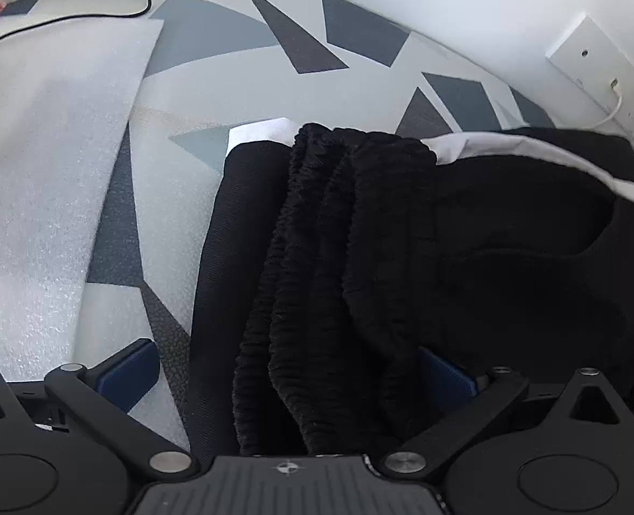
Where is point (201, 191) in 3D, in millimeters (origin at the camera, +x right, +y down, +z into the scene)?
(-56, -33, 190)

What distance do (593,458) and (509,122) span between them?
0.422m

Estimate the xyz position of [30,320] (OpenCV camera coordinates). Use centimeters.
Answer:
(-11.6, 2.7, 13.1)

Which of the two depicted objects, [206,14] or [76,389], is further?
[206,14]

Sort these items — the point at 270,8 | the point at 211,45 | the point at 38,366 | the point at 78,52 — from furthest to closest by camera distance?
1. the point at 270,8
2. the point at 211,45
3. the point at 78,52
4. the point at 38,366

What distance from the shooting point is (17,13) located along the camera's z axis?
19.4 cm

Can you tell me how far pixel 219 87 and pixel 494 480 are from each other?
244mm

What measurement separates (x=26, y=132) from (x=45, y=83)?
41 mm

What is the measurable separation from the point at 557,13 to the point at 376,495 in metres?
0.543

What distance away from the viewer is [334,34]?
316 mm

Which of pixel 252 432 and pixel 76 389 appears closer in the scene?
pixel 76 389

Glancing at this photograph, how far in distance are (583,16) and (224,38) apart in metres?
0.448

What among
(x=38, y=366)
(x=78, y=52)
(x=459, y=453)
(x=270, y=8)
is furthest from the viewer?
(x=270, y=8)

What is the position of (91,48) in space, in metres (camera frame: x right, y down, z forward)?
(-0.146, -0.138, 0.206)

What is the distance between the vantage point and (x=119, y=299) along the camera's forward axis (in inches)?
5.95

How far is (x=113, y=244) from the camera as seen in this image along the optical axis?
0.160 m

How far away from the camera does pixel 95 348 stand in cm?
13.8

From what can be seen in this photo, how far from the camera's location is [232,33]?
0.859 ft

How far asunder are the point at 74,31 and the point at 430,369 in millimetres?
293

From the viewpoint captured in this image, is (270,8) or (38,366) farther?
(270,8)

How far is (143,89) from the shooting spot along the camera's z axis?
205 millimetres

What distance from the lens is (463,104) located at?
35.7 centimetres

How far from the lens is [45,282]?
140mm
